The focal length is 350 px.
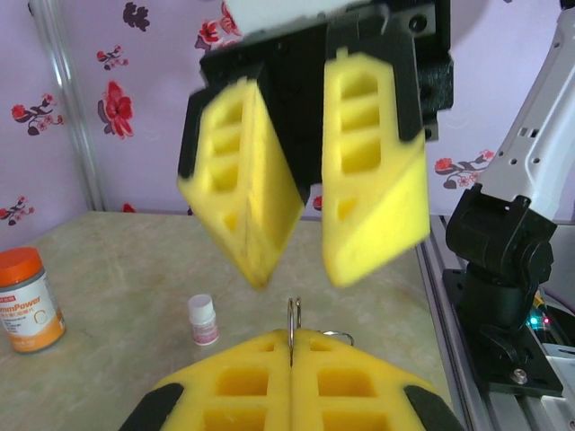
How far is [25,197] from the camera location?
26.82 inches

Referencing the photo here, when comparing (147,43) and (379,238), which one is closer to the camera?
(379,238)

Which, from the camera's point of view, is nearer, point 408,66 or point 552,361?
point 408,66

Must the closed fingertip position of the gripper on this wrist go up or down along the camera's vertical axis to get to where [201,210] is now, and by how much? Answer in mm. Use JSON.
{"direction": "up", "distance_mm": 31}

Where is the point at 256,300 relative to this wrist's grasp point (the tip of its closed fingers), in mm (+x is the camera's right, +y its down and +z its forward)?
(-42, 82, 369)

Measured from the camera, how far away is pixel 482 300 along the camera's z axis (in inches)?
14.33

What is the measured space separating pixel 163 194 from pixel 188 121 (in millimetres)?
743

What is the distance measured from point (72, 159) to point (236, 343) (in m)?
0.639

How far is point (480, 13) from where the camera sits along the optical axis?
55.5cm

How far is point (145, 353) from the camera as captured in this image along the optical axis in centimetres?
38.3

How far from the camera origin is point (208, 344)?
39.1 centimetres

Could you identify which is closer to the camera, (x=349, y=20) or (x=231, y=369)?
(x=231, y=369)

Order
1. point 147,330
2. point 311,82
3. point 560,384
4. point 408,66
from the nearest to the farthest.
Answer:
point 408,66, point 311,82, point 560,384, point 147,330

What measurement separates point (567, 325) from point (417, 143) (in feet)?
1.446

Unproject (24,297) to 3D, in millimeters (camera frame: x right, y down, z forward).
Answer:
(-275, 86, 365)

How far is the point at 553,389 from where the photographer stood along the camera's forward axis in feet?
1.011

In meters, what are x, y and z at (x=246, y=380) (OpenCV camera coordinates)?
(-0.008, 0.034, 0.073)

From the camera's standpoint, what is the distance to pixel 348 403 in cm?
5.9

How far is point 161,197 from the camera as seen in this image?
0.823 metres

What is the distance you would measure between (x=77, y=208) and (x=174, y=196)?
22.3cm

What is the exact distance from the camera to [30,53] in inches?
26.85

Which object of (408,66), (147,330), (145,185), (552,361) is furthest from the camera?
(145,185)

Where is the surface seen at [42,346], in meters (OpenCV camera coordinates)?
(-0.273, 0.146, 0.390)

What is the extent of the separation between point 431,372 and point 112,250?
0.532 metres

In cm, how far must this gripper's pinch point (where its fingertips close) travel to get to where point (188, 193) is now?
4.8

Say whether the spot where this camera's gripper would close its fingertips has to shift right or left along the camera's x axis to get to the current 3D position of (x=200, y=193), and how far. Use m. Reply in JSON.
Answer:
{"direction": "left", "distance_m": 0.026}

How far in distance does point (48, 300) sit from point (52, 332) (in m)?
0.039
